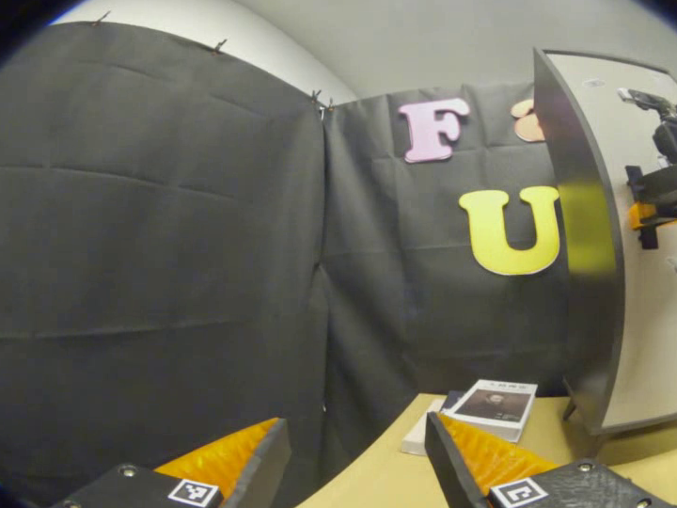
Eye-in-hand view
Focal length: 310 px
> I need to know which is nearer the camera, pixel column 258, row 200 or pixel column 457, row 489.
Pixel column 457, row 489
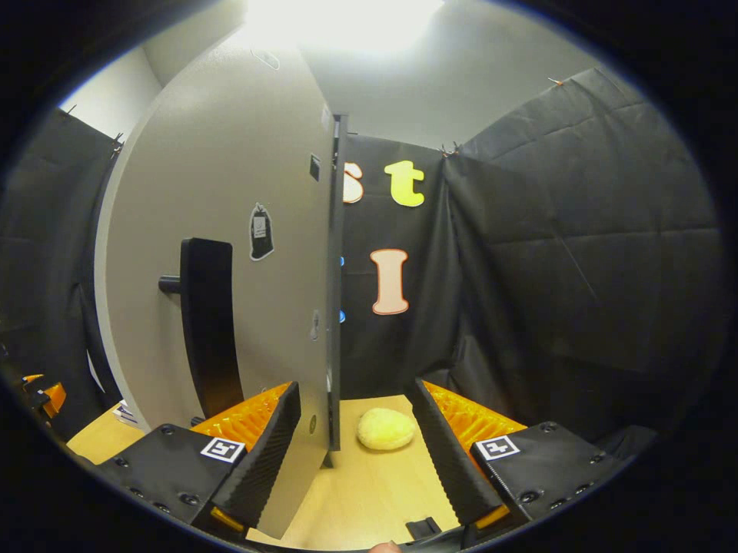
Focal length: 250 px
> I need to know which is nearer the camera, pixel column 451, row 142 or pixel column 350, row 226.
Pixel column 350, row 226
